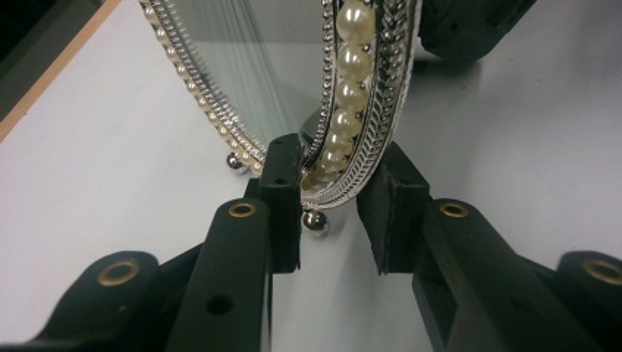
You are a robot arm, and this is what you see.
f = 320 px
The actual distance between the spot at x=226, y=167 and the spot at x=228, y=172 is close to 3 mm.
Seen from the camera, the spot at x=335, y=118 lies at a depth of 81 mm.
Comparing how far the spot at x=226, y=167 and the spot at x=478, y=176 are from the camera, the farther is the spot at x=226, y=167.
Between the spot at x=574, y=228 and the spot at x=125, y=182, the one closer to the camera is the spot at x=574, y=228.
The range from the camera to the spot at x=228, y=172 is 172 mm.
